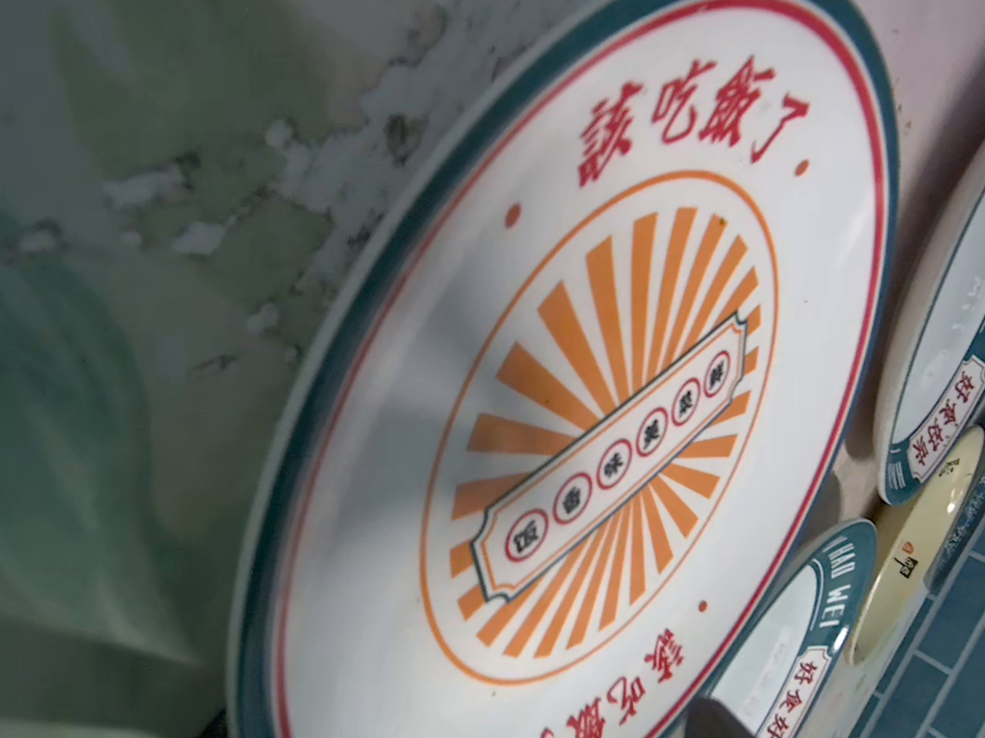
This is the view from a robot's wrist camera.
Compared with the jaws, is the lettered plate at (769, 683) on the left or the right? Right
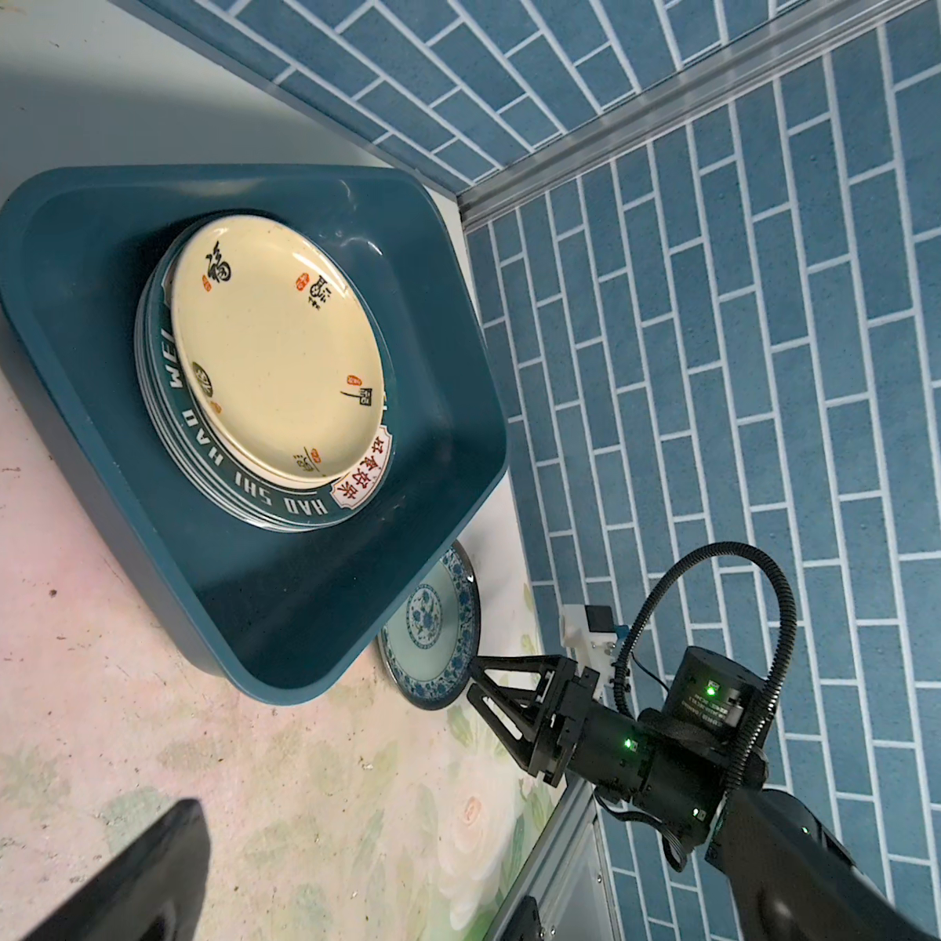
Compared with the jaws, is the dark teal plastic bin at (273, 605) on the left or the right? Left
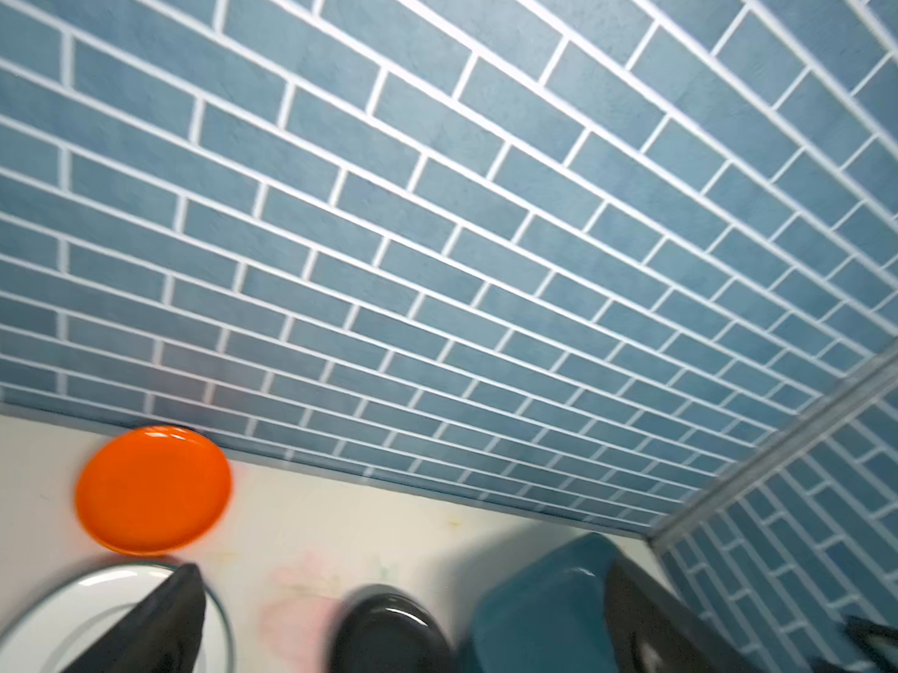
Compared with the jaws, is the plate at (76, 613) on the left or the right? Left
